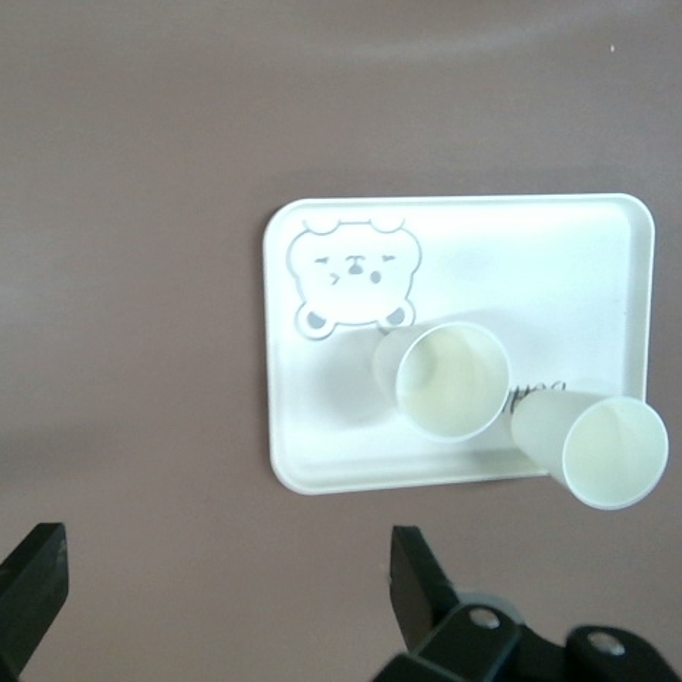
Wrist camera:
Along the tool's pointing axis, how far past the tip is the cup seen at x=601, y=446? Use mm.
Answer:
The gripper's remaining advance to be level with the cup seen at x=601, y=446 is 240 mm.
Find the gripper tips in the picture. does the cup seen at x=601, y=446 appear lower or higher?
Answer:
In the picture, the cup seen at x=601, y=446 appears higher than the gripper tips.
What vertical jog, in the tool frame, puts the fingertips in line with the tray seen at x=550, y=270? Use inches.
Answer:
The TCP, moving up or down in the gripper's frame to center on the tray seen at x=550, y=270, needs to go 3.9 in up.
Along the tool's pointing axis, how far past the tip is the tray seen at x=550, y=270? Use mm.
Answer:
The gripper's remaining advance to be level with the tray seen at x=550, y=270 is 277 mm.
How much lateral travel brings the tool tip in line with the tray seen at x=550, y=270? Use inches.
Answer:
The horizontal offset in the image from the tool tip to the tray seen at x=550, y=270 is 9.3 in right.
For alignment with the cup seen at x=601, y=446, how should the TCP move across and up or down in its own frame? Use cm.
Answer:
The alignment correction needed for the cup seen at x=601, y=446 in the gripper's frame is 26.2 cm right and 3.3 cm down.
